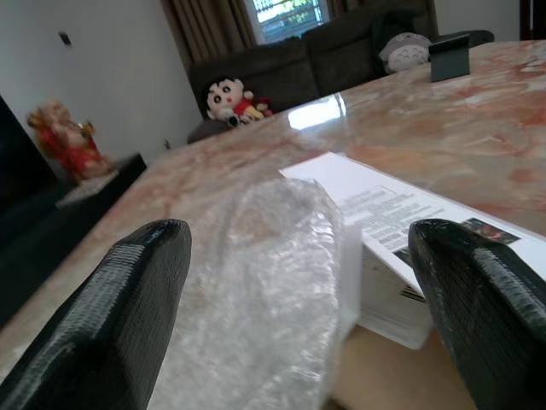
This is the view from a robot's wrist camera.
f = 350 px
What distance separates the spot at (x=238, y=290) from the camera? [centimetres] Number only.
18.6
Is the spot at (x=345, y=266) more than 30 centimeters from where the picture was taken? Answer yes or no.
no
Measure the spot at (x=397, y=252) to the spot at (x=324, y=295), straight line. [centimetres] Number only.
4.4
